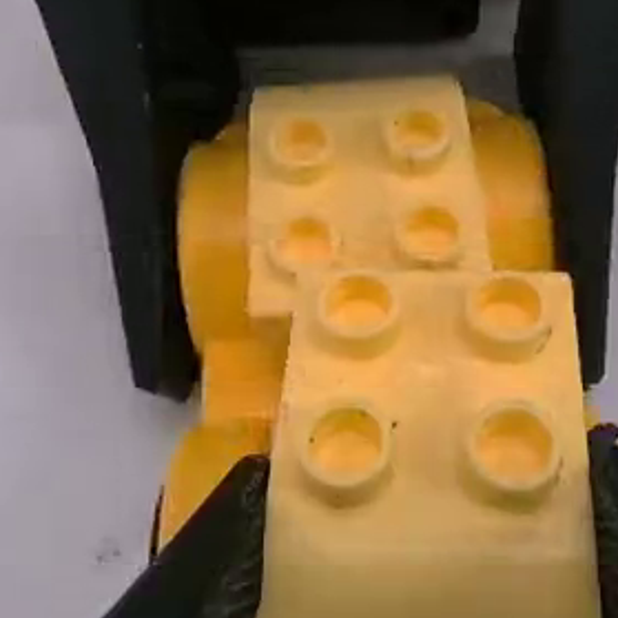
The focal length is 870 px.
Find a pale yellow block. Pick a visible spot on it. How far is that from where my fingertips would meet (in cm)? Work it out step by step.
Where the fingertips would meet: pixel (429, 497), depth ≈ 9.5 cm
Pale yellow block: pixel (364, 180), depth ≈ 11.9 cm
Ahead = object depth − fingertip depth = 11.9 − 9.5 = 2.4 cm
Right of the fingertips ≈ -0.9 cm
Down from the fingertips ≈ -3.5 cm
Total distance = √(ahead² + right² + down²) = √(2.4² + (-0.9)² + (-3.5)²) = 4.3 cm
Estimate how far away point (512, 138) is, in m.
0.13
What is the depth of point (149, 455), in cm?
13.8
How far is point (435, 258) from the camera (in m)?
0.11
